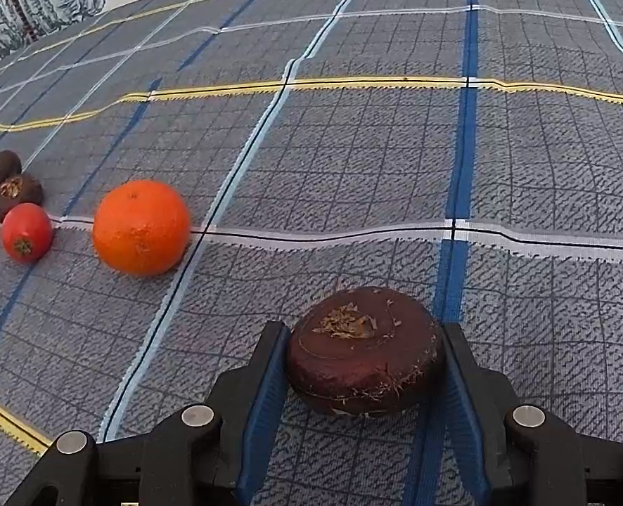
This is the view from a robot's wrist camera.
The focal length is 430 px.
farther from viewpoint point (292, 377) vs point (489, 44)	Point (489, 44).
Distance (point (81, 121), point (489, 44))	29.9cm.
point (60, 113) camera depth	32.1cm.
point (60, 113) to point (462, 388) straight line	37.7cm.
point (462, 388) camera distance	8.8cm.
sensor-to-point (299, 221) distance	17.3cm.
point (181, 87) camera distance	27.6cm.
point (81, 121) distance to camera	29.3cm.
